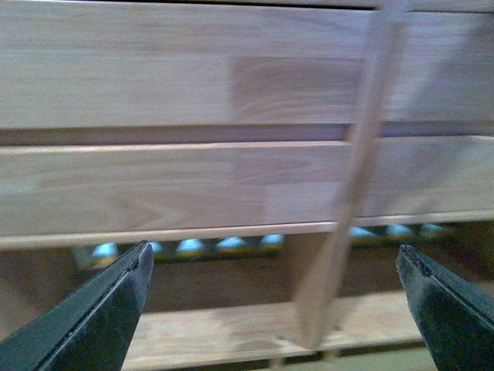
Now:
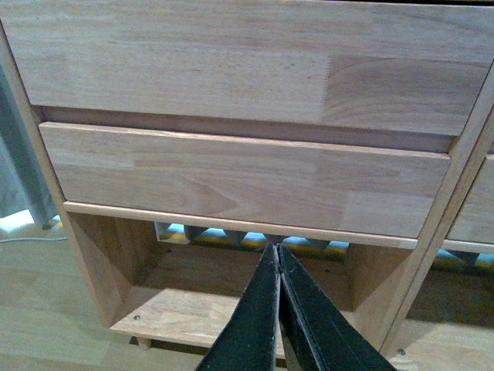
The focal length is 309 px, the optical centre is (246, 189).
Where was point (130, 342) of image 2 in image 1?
out of view
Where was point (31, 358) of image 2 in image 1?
out of view
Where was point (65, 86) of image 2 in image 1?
out of view
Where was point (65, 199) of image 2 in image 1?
out of view
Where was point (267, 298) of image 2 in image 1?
on the gripper
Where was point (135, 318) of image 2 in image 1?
out of view
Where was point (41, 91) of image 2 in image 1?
out of view
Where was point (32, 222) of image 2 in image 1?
out of view
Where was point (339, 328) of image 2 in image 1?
on the gripper
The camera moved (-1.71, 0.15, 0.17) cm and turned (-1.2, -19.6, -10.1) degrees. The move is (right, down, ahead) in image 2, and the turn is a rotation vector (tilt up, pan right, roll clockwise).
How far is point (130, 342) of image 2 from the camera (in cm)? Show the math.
Match in image 1: out of view, so can't triangulate
Depth ~ 79.5 cm
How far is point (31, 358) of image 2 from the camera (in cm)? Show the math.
Match in image 1: out of view, so can't triangulate
Depth ~ 75.7 cm
